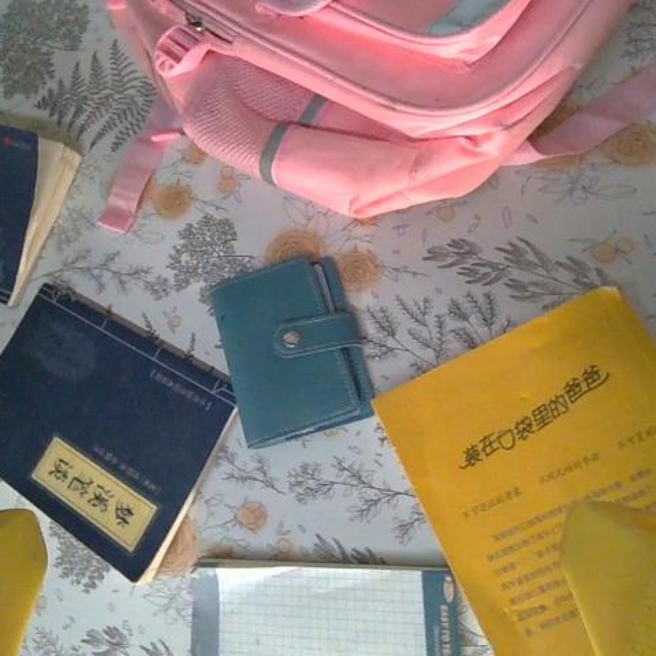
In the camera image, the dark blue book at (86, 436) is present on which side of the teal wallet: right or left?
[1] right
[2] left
[2] left
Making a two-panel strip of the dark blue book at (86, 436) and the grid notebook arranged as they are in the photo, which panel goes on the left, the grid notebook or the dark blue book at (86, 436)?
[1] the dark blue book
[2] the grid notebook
[1] the dark blue book
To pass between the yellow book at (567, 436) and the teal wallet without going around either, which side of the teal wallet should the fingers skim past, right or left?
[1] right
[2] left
[1] right
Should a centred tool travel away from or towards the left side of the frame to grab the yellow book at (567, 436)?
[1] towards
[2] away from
[2] away from
